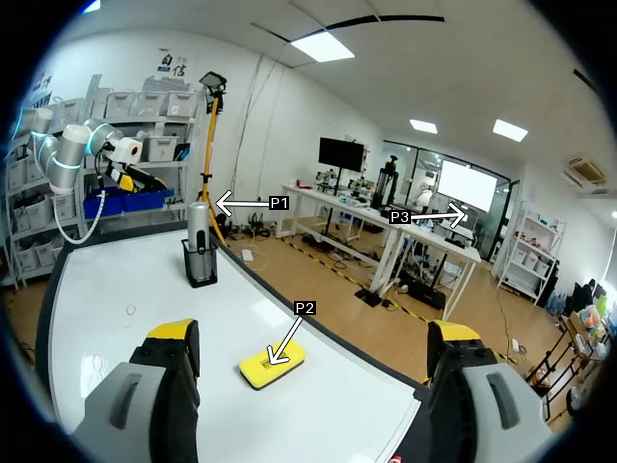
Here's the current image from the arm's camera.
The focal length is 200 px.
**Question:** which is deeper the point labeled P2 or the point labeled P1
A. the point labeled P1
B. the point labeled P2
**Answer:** A

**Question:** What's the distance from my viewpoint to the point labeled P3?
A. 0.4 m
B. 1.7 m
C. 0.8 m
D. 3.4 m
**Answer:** B

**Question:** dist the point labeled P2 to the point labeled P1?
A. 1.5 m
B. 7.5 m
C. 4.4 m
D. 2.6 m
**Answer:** D

